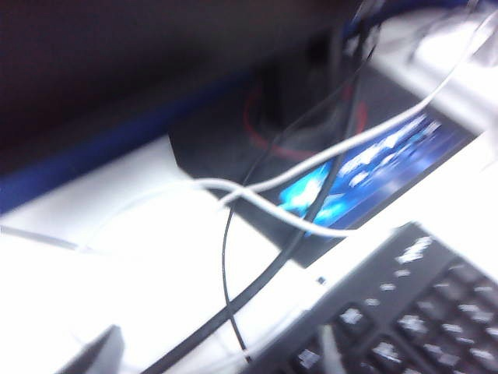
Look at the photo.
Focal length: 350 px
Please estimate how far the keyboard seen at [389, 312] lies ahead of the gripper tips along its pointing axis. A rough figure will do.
About 10 cm
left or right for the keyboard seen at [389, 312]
Right
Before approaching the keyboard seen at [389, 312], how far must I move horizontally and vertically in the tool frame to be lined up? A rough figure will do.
Right by 9 cm; down by 10 cm
